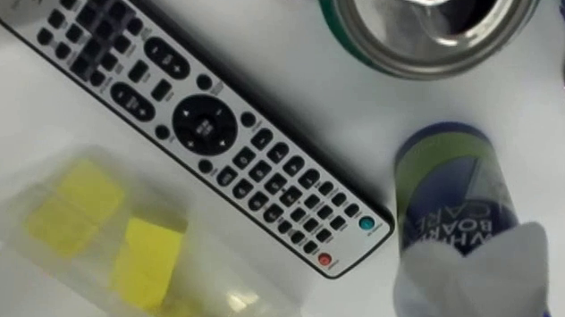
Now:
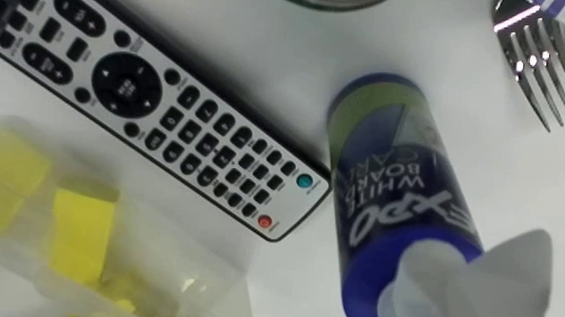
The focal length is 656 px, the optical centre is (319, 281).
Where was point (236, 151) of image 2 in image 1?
[303, 191]
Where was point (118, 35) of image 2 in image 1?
[201, 78]
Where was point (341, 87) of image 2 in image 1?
[410, 134]
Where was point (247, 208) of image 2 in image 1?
[308, 245]
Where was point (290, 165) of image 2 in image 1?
[353, 207]
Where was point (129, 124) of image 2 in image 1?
[203, 161]
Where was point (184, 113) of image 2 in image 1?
[256, 154]
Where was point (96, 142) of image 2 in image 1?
[170, 175]
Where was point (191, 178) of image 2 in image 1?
[258, 214]
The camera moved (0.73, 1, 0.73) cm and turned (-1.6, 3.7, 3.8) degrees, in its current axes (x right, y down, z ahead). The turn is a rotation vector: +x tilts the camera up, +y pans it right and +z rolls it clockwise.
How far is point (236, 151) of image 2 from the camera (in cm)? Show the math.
Same point in image 1: (303, 191)
Lens distortion: small
Corrected for the turn = (303, 191) rotated by (1.6, -3.7, -3.8) degrees = (254, 175)
Parallax in y = 175 - 151 = 24 px
Pixels from centre = 175 - 281 = -106 px
Depth = (focal length × move down - pixels from centre × move ahead) / parallax = (656 × 1 - (-106) × 0.73) / 24 = (656 - (-77.38)) / 24 = 733.38 / 24 = 30.6 cm
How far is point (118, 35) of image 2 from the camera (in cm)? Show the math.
Same point in image 1: (201, 78)
Lens distortion: small
Corrected for the turn = (201, 78) rotated by (1.6, -3.7, -3.8) degrees = (141, 65)
Parallax in y = 65 - 35 = 30 px
Pixels from centre = 65 - 281 = -216 px
Depth = (focal length × move down - pixels from centre × move ahead) / parallax = (656 × 1 - (-216) × 0.73) / 30 = (656 - (-157.68)) / 30 = 813.68 / 30 = 27.1 cm
